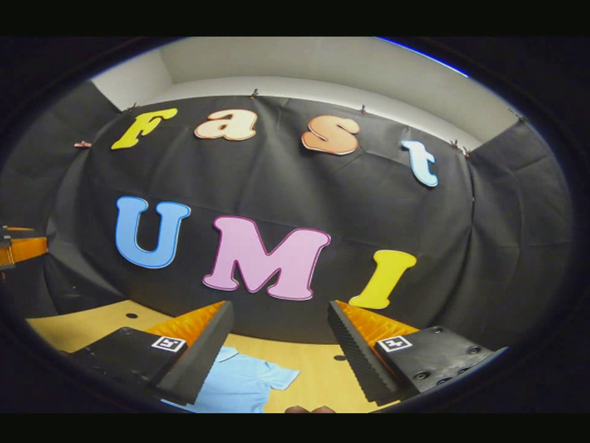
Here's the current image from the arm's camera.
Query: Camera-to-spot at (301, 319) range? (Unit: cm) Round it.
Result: 58 cm.
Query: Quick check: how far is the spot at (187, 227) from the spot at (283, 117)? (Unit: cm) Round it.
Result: 52 cm.
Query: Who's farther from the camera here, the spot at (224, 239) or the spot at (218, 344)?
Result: The spot at (224, 239).
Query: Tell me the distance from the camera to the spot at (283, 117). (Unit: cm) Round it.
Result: 53 cm.
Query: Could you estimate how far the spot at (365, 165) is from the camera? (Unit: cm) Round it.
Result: 54 cm.
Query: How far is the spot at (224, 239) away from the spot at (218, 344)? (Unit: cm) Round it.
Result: 46 cm.
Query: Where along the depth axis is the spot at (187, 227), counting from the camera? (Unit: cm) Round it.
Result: 51 cm.
